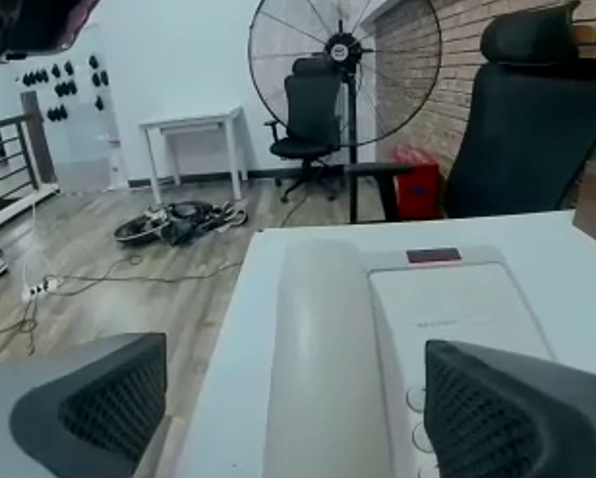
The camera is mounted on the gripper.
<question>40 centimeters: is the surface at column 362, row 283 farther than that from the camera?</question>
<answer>No.</answer>
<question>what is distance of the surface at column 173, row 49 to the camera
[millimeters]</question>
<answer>~2354 millimeters.</answer>
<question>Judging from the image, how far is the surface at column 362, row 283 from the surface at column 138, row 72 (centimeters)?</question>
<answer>~327.9 centimeters.</answer>
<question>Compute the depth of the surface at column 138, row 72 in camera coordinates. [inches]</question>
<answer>~96.6 inches.</answer>
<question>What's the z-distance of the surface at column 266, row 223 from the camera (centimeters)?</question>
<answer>~209.8 centimeters.</answer>
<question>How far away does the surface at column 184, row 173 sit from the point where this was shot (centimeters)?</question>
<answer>~297.6 centimeters.</answer>
